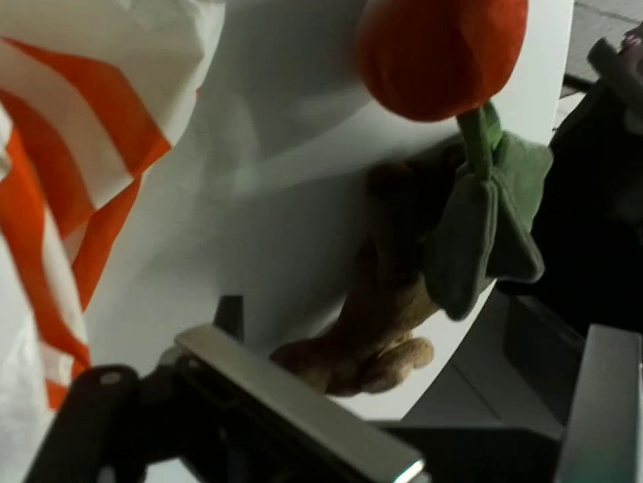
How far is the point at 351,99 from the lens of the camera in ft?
0.942

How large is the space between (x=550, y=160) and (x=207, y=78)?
222 millimetres

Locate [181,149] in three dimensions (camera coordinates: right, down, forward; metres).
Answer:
(-0.075, -0.049, 0.260)

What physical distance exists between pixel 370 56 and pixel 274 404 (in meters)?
0.182

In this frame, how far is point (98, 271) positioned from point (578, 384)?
0.234 metres

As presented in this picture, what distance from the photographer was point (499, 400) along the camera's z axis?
94.7 cm

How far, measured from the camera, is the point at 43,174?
0.207 metres

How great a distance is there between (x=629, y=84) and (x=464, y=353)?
1.797 feet

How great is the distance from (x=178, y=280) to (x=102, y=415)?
225mm

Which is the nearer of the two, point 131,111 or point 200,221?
point 131,111

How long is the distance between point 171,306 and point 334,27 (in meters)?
0.195

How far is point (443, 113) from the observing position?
22.4cm

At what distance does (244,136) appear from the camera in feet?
0.891

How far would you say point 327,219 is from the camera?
32.9cm

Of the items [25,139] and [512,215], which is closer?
[25,139]

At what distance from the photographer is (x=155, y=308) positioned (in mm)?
311

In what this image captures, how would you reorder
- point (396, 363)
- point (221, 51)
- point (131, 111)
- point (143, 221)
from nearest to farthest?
point (131, 111), point (221, 51), point (143, 221), point (396, 363)

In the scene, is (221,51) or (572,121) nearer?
(221,51)

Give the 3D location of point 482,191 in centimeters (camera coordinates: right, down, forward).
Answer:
(8.5, -2.6, 26.7)

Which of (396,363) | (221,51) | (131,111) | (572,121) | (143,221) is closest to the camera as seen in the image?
(131,111)

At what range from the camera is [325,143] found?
0.971 ft

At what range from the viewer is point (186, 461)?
0.111m

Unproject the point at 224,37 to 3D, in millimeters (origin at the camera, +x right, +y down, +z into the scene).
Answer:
(-48, -100, 238)
